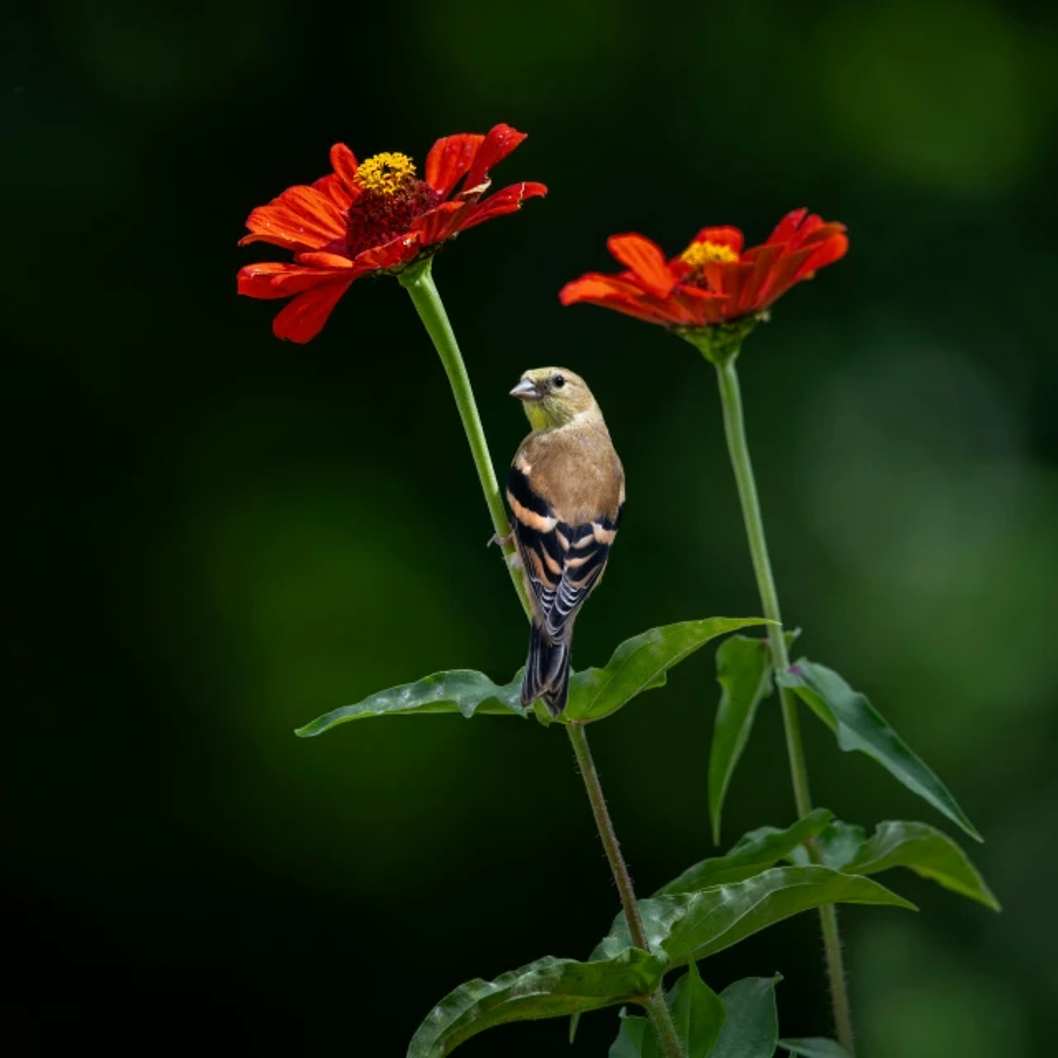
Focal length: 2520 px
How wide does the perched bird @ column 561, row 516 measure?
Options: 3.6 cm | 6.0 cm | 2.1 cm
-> 3.6 cm
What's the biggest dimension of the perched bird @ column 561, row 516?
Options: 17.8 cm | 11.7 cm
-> 11.7 cm
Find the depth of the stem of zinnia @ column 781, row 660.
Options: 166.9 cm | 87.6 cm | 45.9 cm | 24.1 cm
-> 87.6 cm
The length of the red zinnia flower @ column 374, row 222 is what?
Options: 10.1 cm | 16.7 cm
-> 10.1 cm
